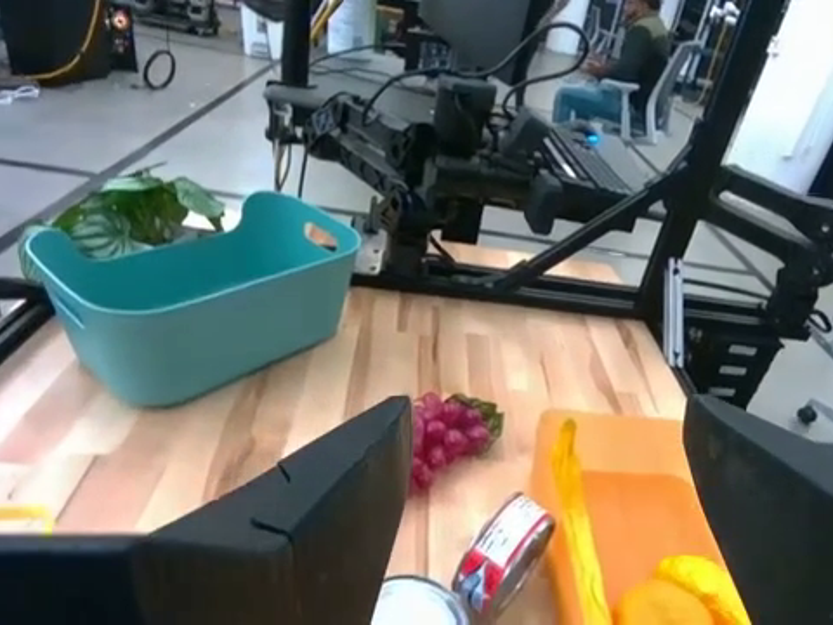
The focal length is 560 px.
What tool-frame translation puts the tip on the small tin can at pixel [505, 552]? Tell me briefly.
0.8 cm to the left, 22.0 cm down and 20.2 cm forward, gripper frame.

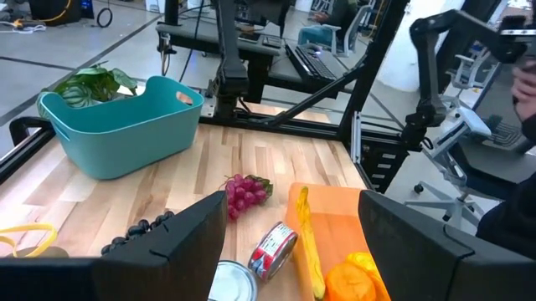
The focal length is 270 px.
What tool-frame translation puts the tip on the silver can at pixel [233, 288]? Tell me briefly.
6.0 cm to the left, 23.8 cm down and 18.1 cm forward, gripper frame.

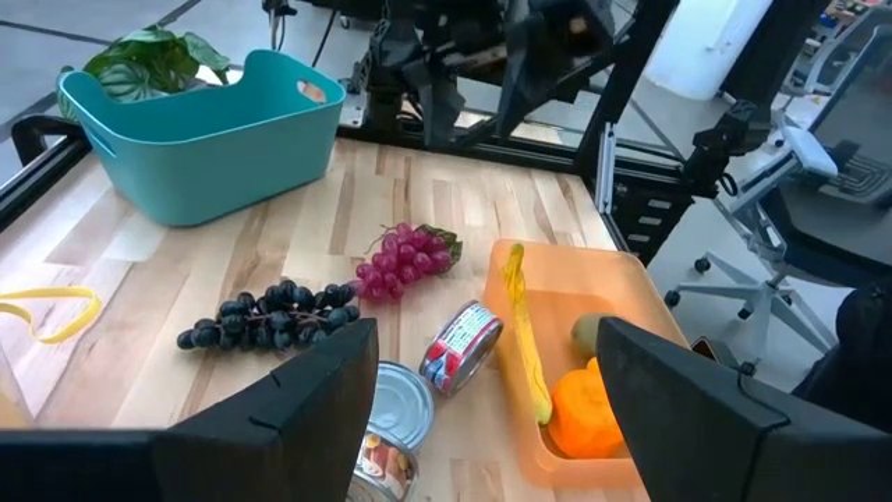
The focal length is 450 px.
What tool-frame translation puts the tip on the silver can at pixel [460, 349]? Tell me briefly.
0.2 cm to the left, 14.7 cm down and 23.1 cm forward, gripper frame.

